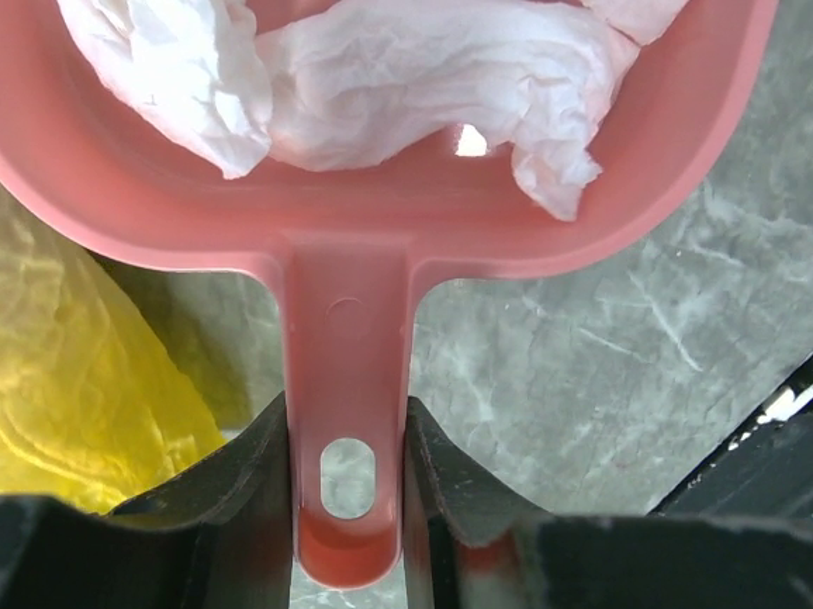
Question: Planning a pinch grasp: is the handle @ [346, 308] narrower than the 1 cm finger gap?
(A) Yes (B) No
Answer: (B) No

